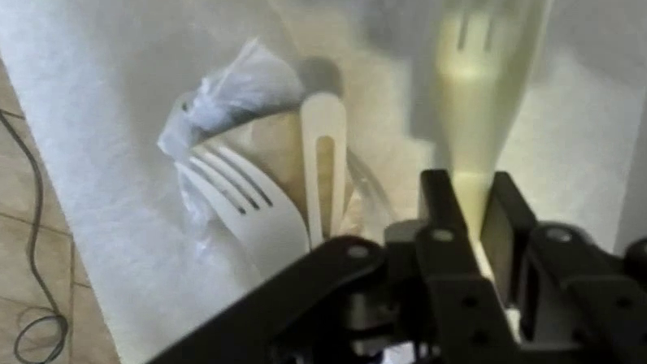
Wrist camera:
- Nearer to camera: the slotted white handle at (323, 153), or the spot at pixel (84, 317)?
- The slotted white handle at (323, 153).
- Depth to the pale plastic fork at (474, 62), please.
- Around 6.3 inches.
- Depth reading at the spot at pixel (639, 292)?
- Around 3.9 inches.
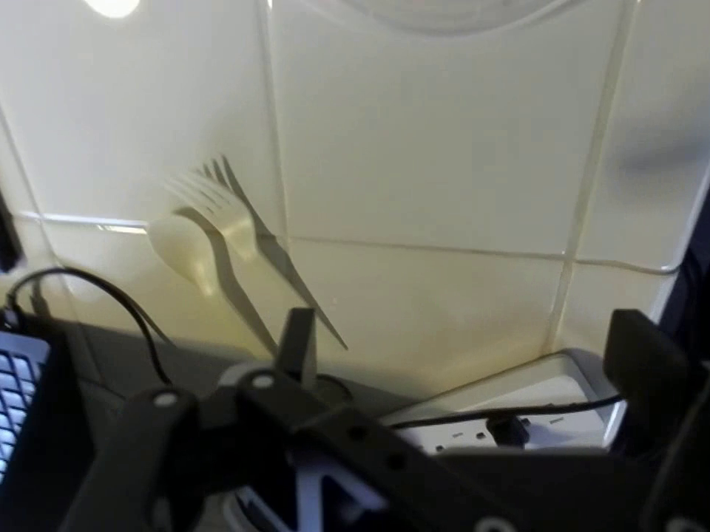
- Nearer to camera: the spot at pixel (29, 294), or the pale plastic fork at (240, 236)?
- The pale plastic fork at (240, 236).
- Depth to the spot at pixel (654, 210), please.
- Around 10.3 inches.
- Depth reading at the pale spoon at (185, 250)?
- Around 12.4 inches.
